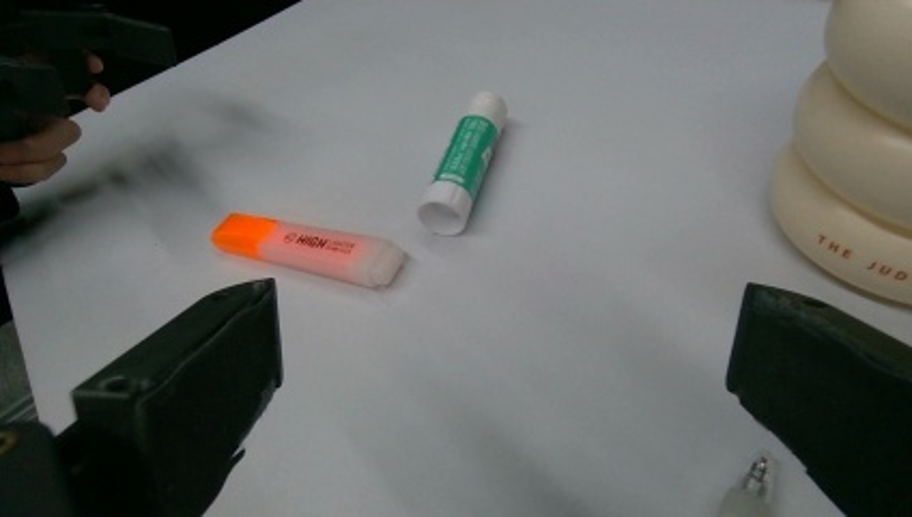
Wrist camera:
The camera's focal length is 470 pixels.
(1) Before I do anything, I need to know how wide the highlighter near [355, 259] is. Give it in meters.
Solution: 0.024 m
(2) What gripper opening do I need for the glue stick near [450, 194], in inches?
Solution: 0.9 in
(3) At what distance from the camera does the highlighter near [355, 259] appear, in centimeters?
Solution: 22.4 cm
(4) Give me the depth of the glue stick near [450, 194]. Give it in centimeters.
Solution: 22.7 cm
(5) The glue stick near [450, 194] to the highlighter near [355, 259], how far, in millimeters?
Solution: 55 mm
